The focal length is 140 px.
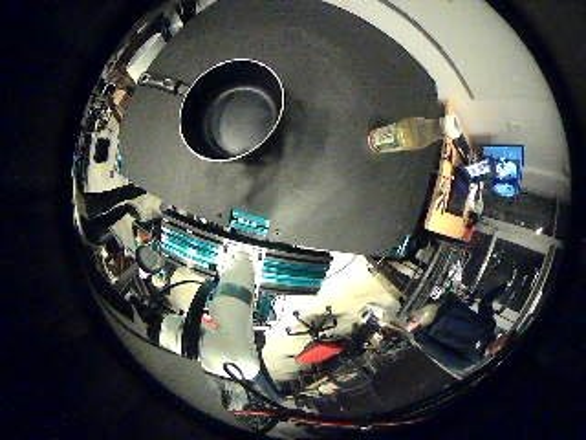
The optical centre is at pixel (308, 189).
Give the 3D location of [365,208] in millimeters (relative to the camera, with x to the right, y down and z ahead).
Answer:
(125, 68, 373)

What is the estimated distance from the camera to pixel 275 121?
0.920ft

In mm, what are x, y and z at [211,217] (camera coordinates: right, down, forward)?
(-250, 76, 254)

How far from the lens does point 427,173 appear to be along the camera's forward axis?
0.47 m

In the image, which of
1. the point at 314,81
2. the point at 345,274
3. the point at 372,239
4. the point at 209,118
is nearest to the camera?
the point at 209,118

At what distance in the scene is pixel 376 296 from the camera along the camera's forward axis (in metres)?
1.61

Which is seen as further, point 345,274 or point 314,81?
point 345,274

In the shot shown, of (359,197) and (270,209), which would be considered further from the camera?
(359,197)

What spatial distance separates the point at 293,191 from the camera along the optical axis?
1.022 feet

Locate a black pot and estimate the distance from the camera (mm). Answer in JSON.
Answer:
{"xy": [233, 110], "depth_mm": 256}

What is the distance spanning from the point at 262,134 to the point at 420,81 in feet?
2.35

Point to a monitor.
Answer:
(500, 169)

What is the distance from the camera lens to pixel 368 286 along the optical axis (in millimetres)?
1531

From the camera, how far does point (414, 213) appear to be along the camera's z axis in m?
0.45

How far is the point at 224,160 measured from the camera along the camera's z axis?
19.0 cm

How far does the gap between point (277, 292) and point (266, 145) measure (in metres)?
0.49

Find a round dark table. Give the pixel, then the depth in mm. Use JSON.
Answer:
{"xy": [348, 184], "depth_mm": 353}

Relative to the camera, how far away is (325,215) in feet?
1.11

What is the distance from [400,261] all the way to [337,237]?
154.6cm

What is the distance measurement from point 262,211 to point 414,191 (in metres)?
0.50

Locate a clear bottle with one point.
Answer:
(407, 134)
